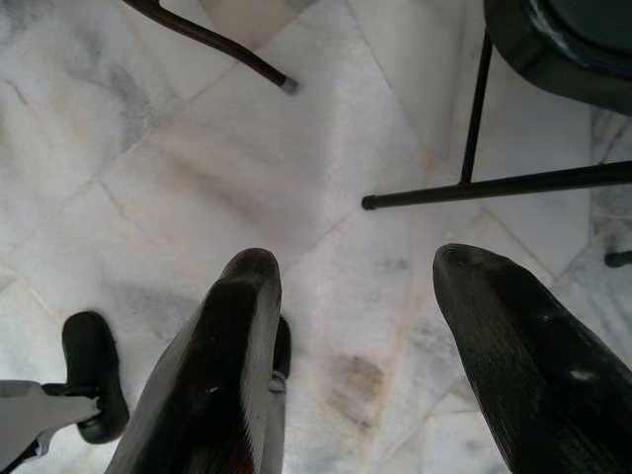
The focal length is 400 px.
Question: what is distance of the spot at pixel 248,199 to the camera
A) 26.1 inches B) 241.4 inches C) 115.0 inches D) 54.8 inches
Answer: A

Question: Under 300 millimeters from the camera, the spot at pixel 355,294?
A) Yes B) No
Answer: B

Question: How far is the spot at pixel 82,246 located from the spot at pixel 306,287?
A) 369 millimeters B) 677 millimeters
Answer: A

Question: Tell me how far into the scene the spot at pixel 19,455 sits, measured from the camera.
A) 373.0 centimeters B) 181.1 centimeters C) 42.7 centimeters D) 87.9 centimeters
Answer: C

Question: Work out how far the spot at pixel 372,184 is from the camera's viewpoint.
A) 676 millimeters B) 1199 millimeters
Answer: A

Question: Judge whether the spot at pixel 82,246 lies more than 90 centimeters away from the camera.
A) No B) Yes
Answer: A

